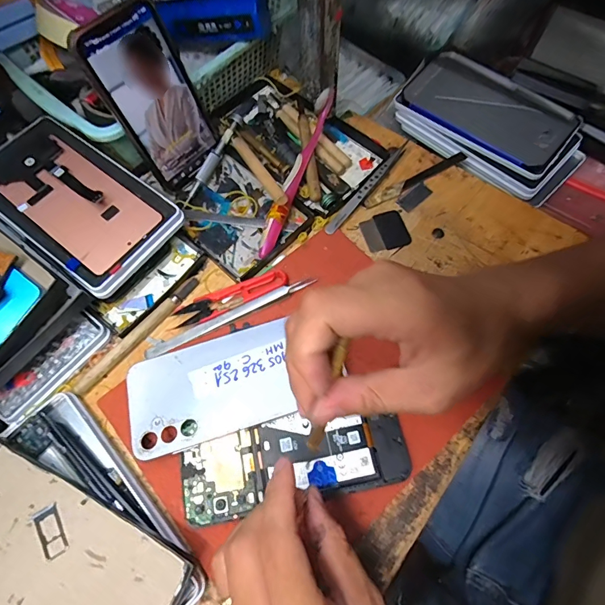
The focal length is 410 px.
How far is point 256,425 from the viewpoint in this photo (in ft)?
1.010

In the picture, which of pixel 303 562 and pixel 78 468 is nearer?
pixel 303 562

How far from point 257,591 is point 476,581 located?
30.8 centimetres

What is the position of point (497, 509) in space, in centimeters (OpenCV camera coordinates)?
(20.4, 21.6, 43.3)

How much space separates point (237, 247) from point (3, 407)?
22.3cm

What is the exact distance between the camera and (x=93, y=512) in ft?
0.930

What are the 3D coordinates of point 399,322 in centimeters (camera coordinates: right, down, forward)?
(4.2, 0.9, 17.9)

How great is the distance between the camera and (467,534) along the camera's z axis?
447 millimetres

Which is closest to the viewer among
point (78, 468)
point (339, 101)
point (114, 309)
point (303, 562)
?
point (303, 562)

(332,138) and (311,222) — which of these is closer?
(311,222)

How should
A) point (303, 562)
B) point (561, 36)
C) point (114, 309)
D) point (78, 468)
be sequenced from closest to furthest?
point (303, 562) → point (78, 468) → point (114, 309) → point (561, 36)

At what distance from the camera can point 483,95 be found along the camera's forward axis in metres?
0.452

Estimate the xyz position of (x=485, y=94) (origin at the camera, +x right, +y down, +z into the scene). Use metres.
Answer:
(0.205, -0.233, 0.451)

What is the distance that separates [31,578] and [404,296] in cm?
29.8

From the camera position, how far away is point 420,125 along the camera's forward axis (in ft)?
1.487

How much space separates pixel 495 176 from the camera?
0.427 m

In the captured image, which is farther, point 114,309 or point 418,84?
point 418,84

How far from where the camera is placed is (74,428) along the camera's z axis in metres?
0.324

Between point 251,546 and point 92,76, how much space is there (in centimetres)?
34.1

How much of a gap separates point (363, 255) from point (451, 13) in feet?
1.709

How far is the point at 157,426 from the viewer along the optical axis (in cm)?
30.6

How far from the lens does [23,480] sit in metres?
0.291

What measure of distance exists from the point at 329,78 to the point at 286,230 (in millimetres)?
165
